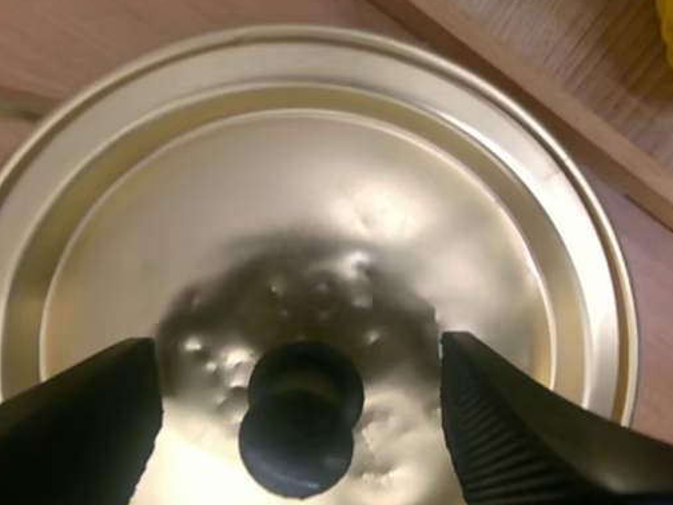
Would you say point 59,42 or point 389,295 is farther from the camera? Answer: Point 59,42
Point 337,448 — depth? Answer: 10.4 cm
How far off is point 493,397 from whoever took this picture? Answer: 8.8 cm
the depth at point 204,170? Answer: 12.5 cm
